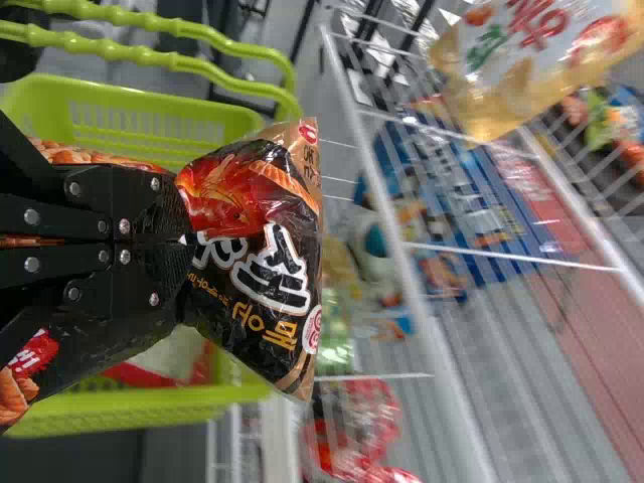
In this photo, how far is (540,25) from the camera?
40.2 cm

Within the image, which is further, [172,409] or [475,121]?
[475,121]

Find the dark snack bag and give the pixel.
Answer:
(267,257)

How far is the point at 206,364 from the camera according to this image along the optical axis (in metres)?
0.430

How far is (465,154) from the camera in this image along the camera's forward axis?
0.462 m

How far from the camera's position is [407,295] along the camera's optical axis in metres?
0.260

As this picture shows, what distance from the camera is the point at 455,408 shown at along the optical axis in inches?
8.16

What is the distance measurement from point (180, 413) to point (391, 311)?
26.0 cm

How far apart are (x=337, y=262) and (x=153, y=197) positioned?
0.425m

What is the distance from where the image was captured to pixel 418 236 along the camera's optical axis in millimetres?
468

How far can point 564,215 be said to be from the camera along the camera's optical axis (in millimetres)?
427

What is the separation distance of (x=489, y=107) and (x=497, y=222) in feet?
0.418

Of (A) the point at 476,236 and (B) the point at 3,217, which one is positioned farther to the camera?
(A) the point at 476,236

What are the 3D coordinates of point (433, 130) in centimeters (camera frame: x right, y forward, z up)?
(13.1, 48.7, 13.4)

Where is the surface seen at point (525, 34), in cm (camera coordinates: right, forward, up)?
(20.9, 41.1, 21.5)

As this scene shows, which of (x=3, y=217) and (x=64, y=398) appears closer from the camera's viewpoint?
(x=3, y=217)

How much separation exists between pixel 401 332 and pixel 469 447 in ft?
1.084

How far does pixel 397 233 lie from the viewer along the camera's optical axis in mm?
285
